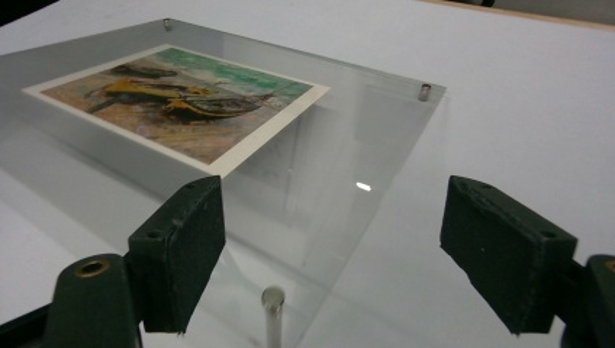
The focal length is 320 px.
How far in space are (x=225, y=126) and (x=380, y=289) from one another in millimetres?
130

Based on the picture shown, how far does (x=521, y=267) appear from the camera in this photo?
0.070 m

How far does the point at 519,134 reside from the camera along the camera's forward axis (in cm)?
23.1

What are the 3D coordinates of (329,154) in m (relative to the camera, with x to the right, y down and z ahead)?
(0.017, -0.014, 0.231)

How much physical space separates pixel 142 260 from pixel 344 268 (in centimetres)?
12.9

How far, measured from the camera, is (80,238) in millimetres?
201

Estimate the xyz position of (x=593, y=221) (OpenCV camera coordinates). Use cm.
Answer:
(16.9, 2.8, 18.4)

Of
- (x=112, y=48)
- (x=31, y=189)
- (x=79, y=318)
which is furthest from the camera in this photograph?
(x=112, y=48)

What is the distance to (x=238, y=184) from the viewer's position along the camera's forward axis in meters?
0.219

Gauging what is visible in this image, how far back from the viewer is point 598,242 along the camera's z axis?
17.5cm

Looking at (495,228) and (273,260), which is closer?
(495,228)

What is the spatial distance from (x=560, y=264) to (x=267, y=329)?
5.05 inches

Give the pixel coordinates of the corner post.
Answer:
[273, 308]

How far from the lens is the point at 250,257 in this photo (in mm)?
185

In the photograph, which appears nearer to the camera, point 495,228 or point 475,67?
point 495,228

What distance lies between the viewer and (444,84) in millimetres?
272

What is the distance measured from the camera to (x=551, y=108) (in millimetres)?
246

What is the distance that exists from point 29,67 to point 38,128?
0.125 metres
